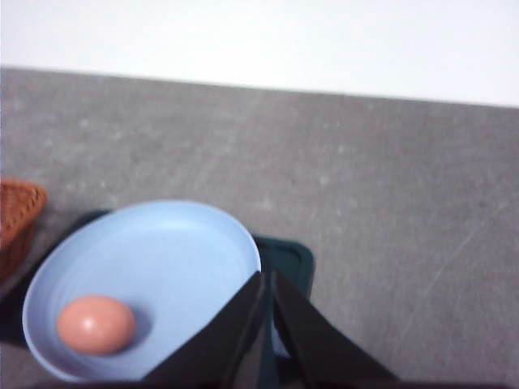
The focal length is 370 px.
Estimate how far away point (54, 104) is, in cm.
67.9
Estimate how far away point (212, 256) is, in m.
0.370
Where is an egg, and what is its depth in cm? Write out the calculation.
Pixel: (96, 325)
Endpoints: (95, 295), (95, 355)
Size in the image = 355 − 295 = 60 px
Actual size ≈ 4.4 cm
Depth = focal length × actual size / size in the image = 370 × 4.4 / 60 = 27.1 cm
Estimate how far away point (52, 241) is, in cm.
40.4
